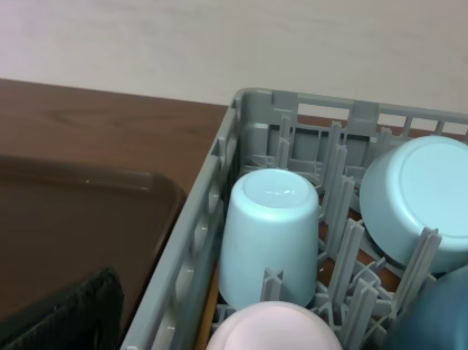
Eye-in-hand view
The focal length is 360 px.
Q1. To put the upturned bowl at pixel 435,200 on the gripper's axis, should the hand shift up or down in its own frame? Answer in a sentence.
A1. In the gripper's own frame, the vertical direction toward the upturned bowl at pixel 435,200 is down.

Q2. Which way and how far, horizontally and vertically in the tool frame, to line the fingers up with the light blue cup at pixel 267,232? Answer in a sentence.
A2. The in-plane displacement from the gripper axis to the light blue cup at pixel 267,232 amounts to 1.4cm left and 5.7cm down.

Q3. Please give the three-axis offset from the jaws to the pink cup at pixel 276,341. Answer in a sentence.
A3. In gripper coordinates, the offset from the fingertips to the pink cup at pixel 276,341 is 0.5cm left, 5.6cm down and 3.1cm forward.

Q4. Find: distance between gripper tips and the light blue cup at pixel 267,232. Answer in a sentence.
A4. From the fingertips, the distance to the light blue cup at pixel 267,232 comes to 12.4cm.

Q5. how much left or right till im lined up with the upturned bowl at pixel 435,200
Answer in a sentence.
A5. Relative to the jaws, the side-to-side position of the upturned bowl is 11.1cm right.

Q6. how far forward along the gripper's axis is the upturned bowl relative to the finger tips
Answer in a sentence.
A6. Along the tool axis, the upturned bowl sits beyond the tool tip by 17.1cm.

